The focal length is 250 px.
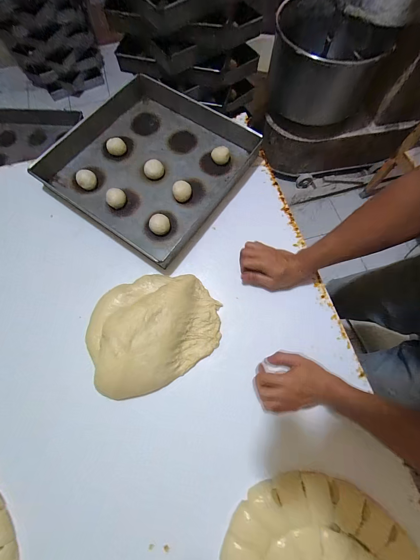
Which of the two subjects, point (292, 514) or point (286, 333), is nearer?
point (292, 514)

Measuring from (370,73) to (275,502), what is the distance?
1547 mm

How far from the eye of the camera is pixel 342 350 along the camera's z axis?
510 mm

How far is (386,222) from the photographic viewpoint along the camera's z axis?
1.255ft

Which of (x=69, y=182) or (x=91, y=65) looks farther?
(x=91, y=65)

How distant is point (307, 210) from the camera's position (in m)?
1.55

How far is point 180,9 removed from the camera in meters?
0.67

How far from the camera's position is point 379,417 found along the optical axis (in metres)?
0.38

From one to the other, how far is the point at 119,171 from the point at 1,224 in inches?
12.06

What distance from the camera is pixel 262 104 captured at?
1236mm

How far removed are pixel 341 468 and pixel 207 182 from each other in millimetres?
667

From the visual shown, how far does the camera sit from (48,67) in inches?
58.84

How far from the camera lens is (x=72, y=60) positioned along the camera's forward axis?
150.9 centimetres

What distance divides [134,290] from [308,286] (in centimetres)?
37.8

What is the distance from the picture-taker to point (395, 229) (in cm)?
38.3

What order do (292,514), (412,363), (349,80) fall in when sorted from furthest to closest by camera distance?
(349,80) > (412,363) > (292,514)

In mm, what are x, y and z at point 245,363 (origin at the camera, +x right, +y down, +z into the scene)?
(81, 192, 570)

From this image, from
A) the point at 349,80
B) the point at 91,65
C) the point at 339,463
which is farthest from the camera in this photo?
the point at 91,65

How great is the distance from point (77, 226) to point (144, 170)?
0.22 meters

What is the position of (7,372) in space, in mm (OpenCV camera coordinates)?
(-423, 194, 520)

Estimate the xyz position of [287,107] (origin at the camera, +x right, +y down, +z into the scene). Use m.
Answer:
(0.357, -0.798, 1.153)

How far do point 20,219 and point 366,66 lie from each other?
141.3cm
